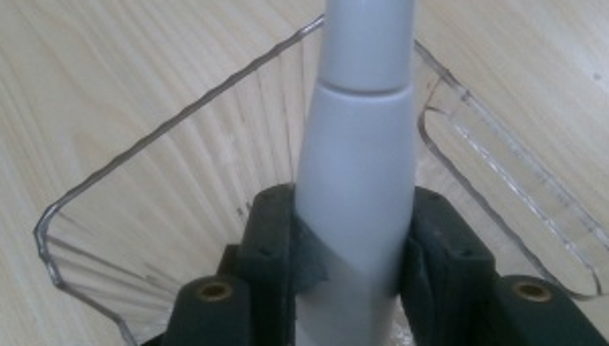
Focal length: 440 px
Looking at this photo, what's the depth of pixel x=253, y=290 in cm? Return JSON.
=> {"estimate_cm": 7.0}
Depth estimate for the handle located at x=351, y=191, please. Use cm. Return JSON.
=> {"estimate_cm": 7.8}
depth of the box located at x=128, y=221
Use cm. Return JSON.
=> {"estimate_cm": 20.2}
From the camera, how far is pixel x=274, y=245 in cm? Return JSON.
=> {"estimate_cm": 7.3}
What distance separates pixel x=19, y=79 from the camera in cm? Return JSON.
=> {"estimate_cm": 23.1}
